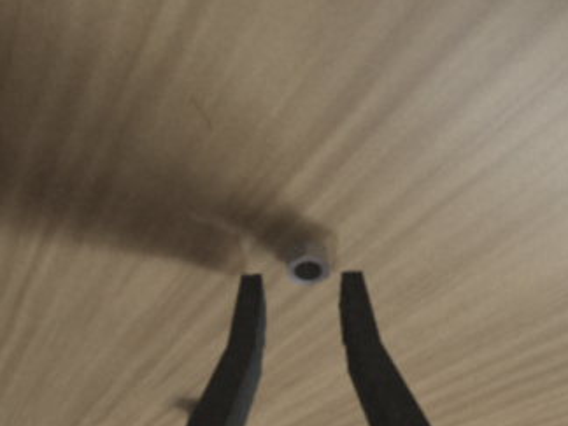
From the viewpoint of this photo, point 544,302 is 0.14 metres away.
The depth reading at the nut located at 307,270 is 0.13 metres.
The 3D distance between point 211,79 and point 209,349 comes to 0.11 metres.
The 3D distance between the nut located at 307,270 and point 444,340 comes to 0.08 metres.
